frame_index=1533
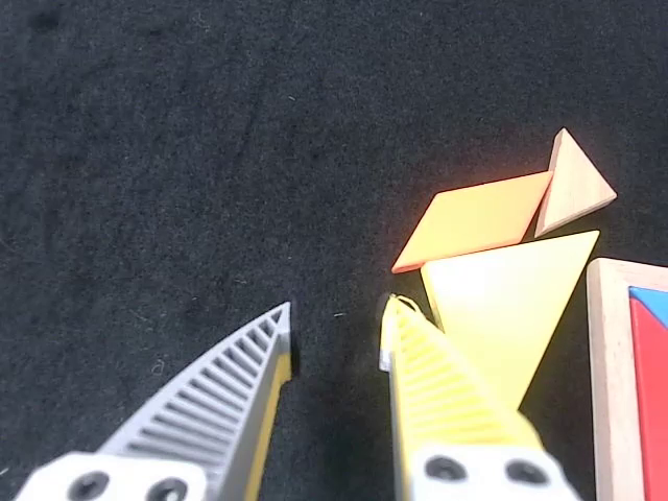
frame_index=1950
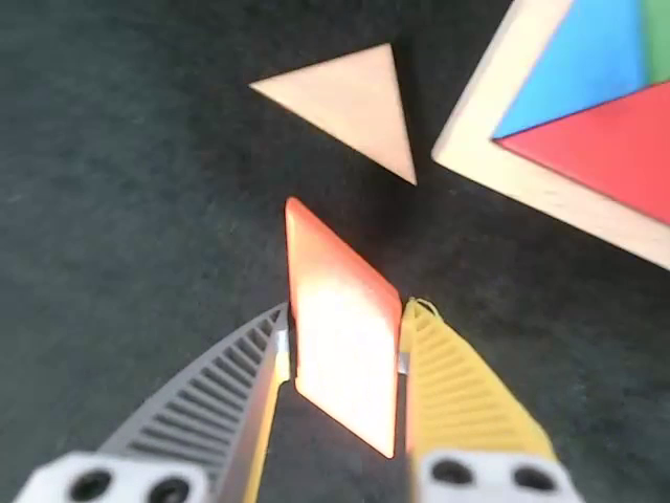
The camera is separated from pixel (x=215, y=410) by 89 mm.
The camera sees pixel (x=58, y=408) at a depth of 174 mm.
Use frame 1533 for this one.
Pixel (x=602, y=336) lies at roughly 163 mm from the camera.
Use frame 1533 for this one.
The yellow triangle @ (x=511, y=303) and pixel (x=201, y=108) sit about 141 mm from each other.
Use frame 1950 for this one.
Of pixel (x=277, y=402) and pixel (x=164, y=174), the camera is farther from pixel (x=277, y=402).
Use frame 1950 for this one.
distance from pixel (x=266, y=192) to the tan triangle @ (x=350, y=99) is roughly 34 mm
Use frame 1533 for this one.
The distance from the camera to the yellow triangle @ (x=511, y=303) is 156 mm.
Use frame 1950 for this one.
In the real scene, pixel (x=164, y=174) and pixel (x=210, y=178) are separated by 13 mm, point to point.
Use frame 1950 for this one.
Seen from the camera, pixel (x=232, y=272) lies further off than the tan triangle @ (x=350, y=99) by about 27 mm.
